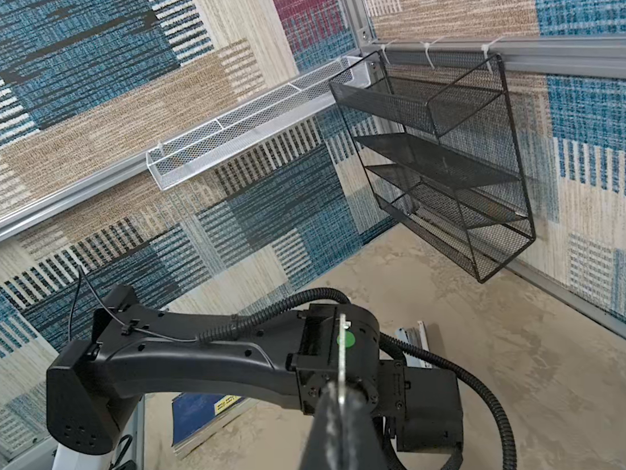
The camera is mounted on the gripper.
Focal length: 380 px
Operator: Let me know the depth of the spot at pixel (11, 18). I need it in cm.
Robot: 61.1cm
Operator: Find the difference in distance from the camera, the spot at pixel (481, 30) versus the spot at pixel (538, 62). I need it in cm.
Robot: 10.3cm
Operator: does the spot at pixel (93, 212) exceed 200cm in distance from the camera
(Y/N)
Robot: N
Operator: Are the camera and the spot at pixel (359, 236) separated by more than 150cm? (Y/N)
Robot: N
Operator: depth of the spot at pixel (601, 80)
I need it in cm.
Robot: 40.5cm
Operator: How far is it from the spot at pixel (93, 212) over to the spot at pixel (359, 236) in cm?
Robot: 58.6cm
